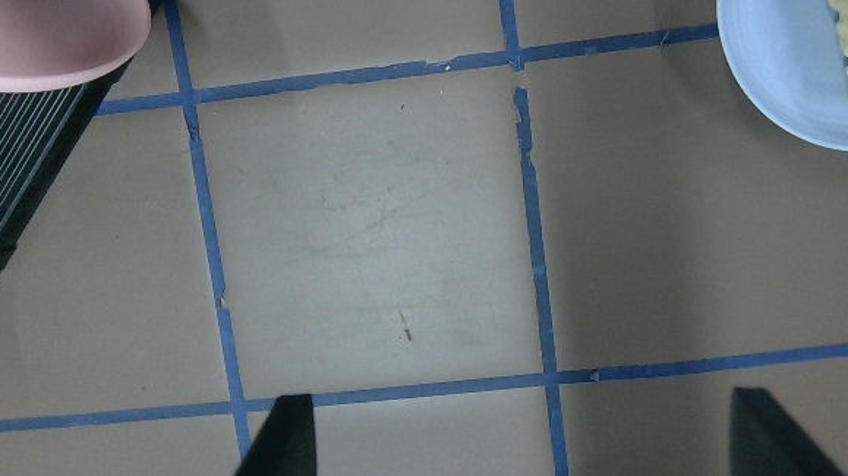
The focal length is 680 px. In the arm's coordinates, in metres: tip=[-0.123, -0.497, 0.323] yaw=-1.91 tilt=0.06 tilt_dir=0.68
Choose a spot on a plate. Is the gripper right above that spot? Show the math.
Plate: at (776, 15)
Spot straight below the gripper: (507, 205)
Offset right in the image ~ 0.184 m
Offset up in the image ~ 0.128 m
Image right, in the arm's axes = (cos(yaw), sin(yaw)) = (cos(-1.91), sin(-1.91)) = (-0.333, -0.943)
Image up, in the arm's axes = (-sin(yaw), cos(yaw)) = (0.943, -0.333)
Move = offset right * image right + offset up * image up = 0.184 * (-0.333, -0.943) + 0.128 * (0.943, -0.333) = (0.059, -0.216) m
Goal = tip + move = (-0.123, -0.497) + (0.059, -0.216) = (-0.064, -0.713) m
Length of the move = sqrt(0.059**2 + (-0.216)**2) = 0.224 m
Lined up (within 0.02 m)? 0.224 >= 0.02, so no
